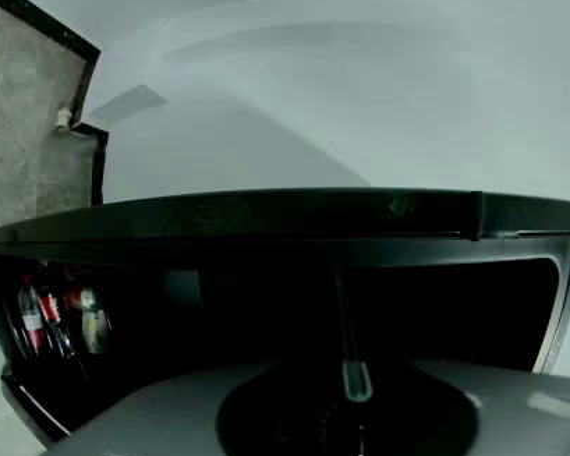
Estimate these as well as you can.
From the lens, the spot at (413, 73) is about 38.5 centimetres away.
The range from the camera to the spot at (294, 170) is 48.0 centimetres.
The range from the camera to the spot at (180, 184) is 54.8 centimetres.
